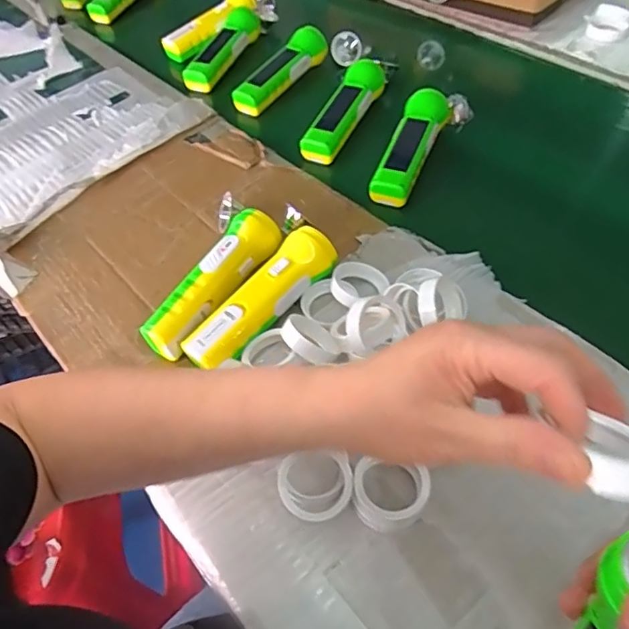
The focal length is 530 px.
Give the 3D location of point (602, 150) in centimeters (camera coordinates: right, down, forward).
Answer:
(33.3, -18.9, 61.1)

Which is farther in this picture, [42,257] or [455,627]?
[42,257]

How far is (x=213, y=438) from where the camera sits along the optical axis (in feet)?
0.92

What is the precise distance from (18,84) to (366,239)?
0.56m

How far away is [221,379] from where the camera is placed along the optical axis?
294 mm

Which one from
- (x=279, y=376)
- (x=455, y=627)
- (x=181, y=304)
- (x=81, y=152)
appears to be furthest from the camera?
(x=81, y=152)

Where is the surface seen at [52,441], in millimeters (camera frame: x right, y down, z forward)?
(-146, 71, 295)

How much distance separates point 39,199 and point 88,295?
0.16 m

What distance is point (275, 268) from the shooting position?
47.6 centimetres

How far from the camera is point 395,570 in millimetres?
361

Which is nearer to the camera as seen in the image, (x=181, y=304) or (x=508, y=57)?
(x=181, y=304)

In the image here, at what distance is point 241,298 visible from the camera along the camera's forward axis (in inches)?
18.49

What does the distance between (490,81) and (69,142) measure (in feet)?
1.90

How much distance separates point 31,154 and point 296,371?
0.56 metres

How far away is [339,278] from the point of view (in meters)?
0.49

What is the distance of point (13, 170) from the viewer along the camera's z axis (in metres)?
0.65

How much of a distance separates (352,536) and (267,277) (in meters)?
0.23

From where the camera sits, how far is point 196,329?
458mm

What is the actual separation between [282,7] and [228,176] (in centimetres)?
49.9

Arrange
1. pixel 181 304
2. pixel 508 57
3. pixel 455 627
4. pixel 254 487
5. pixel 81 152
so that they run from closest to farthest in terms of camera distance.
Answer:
pixel 455 627 → pixel 254 487 → pixel 181 304 → pixel 81 152 → pixel 508 57

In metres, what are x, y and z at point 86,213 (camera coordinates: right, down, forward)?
(-0.260, -0.115, 0.603)

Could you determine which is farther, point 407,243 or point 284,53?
point 284,53

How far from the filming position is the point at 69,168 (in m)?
0.63
